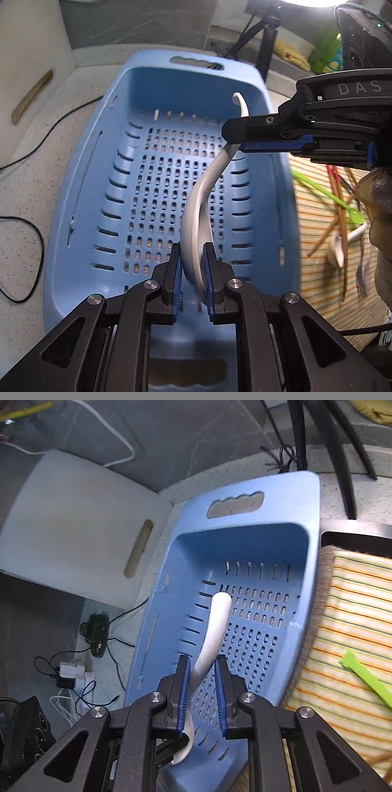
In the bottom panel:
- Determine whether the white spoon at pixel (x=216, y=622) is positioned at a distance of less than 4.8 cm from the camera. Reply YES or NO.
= NO
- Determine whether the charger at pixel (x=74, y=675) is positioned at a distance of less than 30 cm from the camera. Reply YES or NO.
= NO
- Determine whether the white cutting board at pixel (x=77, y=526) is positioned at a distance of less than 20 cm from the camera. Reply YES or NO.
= NO
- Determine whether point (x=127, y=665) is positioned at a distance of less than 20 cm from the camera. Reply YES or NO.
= NO
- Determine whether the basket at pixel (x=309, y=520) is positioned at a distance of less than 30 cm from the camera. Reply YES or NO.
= YES
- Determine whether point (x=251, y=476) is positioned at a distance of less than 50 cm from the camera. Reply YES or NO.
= YES
